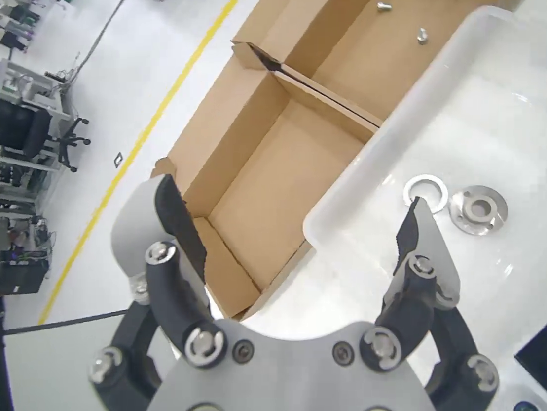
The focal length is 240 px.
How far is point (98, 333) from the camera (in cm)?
58.3
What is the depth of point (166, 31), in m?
2.16
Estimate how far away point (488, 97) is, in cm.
28.0
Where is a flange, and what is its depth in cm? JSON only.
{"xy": [478, 210], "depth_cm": 25.0}
